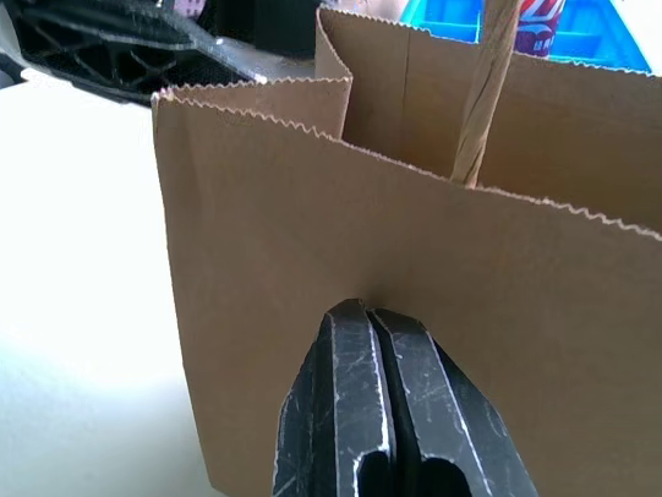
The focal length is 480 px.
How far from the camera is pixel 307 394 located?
0.218ft

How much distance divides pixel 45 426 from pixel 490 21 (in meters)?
0.230

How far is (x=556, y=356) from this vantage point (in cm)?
8.5

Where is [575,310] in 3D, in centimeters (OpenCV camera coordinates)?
(4.1, 1.0, 7.9)

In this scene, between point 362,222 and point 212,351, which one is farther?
point 212,351

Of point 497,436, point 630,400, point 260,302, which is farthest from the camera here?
point 260,302

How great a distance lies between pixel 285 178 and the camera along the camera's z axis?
96 millimetres

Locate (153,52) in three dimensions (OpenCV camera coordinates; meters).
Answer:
(-0.044, -0.048, 0.119)

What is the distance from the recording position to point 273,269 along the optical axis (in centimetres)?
10.8

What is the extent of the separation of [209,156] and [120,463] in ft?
0.508

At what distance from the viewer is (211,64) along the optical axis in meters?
0.127

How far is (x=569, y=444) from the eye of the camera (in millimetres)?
93

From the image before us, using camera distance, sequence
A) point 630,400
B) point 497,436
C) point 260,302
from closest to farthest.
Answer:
point 497,436 → point 630,400 → point 260,302

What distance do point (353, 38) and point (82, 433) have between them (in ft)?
0.645

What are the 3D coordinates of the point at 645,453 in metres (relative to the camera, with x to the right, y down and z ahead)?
(0.059, 0.038, 0.088)

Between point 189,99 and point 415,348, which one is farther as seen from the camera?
point 189,99

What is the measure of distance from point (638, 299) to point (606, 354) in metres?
0.012

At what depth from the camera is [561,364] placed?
0.085 metres

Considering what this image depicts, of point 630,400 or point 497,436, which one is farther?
point 630,400

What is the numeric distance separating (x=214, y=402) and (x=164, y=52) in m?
0.099

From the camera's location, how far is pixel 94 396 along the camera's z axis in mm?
219

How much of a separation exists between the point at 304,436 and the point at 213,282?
6.7 cm

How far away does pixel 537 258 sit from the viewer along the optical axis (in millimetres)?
79
